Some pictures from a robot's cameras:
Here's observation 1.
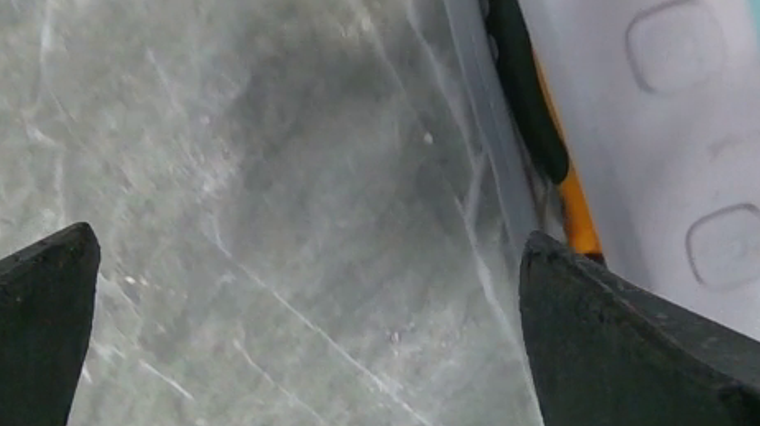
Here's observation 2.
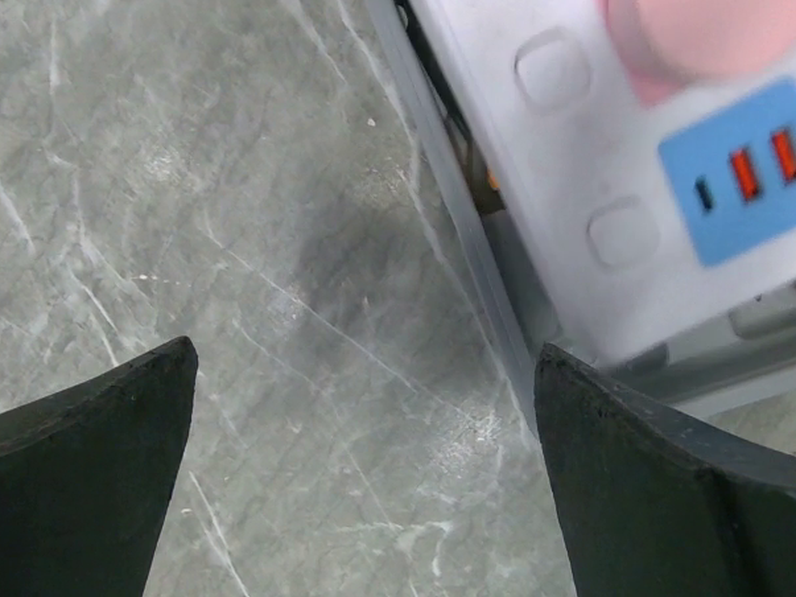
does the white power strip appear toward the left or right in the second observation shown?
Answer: Right.
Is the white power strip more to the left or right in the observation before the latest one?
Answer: Right.
